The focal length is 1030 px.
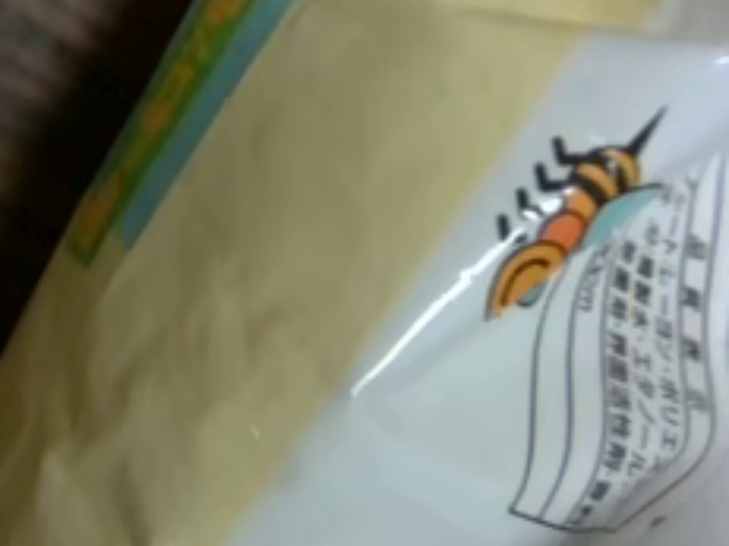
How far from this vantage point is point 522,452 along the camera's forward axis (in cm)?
8.3

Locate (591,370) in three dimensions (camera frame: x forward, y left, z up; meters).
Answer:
(0.085, -0.017, -0.007)

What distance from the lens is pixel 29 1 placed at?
90 mm

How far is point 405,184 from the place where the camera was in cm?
7.2

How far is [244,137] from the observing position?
0.073 m

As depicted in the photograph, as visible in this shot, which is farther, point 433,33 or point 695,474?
point 695,474

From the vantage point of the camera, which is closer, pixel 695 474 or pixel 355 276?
pixel 355 276

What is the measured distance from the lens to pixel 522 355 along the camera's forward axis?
80mm

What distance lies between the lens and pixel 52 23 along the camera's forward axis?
0.091 m

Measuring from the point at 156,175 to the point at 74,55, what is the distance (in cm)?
2.5

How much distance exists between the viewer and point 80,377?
0.074m

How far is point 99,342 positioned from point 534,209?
0.032 meters

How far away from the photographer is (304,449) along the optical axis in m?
0.071

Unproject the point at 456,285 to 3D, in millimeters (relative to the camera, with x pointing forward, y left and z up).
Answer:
(73, -6, -1)

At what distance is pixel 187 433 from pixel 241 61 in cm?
2.7

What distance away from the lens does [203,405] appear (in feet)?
0.233

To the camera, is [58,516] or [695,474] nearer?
[58,516]

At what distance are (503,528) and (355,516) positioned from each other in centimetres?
1.5

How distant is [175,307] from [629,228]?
1.36 inches

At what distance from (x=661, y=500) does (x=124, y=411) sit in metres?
0.049

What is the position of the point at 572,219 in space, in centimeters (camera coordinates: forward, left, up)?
(7.8, -1.4, 0.4)
